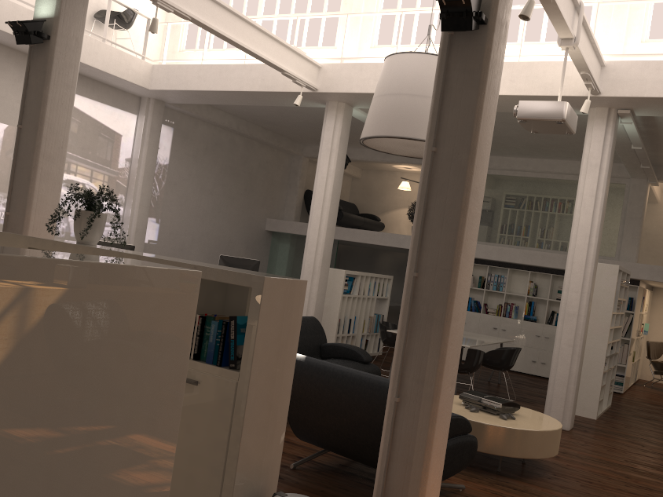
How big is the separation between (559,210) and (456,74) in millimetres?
13016

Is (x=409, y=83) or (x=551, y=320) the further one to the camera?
(x=551, y=320)

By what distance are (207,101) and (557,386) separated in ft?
29.6

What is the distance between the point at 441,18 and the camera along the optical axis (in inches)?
200

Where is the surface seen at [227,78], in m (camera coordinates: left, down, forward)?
(2.00, -3.25, 13.42)

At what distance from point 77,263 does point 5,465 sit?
0.91 meters

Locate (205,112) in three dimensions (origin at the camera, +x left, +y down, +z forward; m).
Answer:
(3.04, -3.27, 16.86)

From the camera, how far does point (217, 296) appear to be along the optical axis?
5065 mm

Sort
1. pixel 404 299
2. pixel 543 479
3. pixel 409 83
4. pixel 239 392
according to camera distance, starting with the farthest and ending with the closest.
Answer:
pixel 409 83
pixel 543 479
pixel 404 299
pixel 239 392

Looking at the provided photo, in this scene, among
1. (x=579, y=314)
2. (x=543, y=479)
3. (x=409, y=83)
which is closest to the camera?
(x=543, y=479)

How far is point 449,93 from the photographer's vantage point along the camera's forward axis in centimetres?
523

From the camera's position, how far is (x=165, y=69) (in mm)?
14208

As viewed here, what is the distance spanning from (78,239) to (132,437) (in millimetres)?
2489

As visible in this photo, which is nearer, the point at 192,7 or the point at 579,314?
the point at 192,7

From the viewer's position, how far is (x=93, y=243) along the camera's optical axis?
222 inches

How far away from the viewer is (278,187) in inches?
810

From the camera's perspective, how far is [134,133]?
1542cm

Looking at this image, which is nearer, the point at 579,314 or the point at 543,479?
the point at 543,479

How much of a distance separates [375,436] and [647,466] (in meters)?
4.97

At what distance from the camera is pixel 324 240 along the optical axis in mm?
12990

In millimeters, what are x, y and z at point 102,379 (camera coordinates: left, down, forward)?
(1107, 634, 3356)

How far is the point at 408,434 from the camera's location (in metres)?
5.16

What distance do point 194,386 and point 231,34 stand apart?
6.92 m
